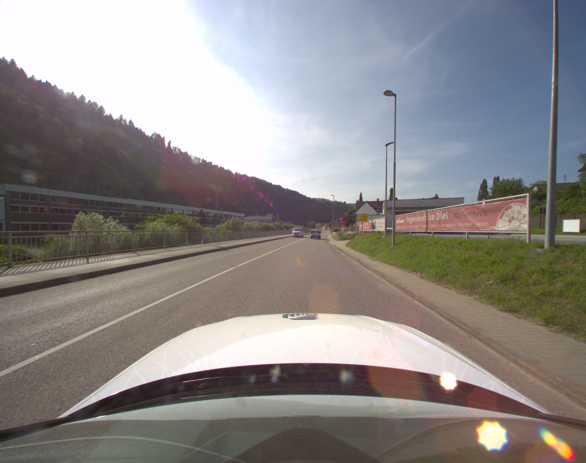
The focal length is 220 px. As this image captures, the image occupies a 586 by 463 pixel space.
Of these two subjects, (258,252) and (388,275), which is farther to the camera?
(258,252)

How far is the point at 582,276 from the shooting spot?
11.5 ft

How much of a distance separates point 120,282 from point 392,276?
7.74 m

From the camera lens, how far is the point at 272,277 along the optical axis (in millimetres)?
6781

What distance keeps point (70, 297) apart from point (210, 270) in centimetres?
352

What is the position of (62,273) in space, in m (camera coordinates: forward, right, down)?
(6.40, -6.83, 1.26)

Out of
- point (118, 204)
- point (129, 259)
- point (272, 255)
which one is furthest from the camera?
point (118, 204)

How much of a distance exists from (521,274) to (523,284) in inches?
16.1

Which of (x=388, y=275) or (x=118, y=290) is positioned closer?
(x=118, y=290)

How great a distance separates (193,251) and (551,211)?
14266mm

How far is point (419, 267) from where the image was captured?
734 cm

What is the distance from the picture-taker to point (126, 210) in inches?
2556

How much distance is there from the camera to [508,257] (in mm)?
4904

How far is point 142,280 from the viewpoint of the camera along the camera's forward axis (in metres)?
6.16

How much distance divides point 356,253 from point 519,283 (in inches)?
375

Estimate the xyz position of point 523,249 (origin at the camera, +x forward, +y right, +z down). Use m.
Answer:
(5.08, 5.25, 0.43)

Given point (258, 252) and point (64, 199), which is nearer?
point (258, 252)

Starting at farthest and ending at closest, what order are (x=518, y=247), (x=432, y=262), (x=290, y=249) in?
(x=290, y=249), (x=432, y=262), (x=518, y=247)

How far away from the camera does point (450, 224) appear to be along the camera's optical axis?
28.3ft

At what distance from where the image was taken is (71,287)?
5.61 m

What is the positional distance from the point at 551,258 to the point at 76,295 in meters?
9.91

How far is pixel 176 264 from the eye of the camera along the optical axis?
9.14 m

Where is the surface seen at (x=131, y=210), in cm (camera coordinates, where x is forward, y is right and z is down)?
(6639, -5016, -578)
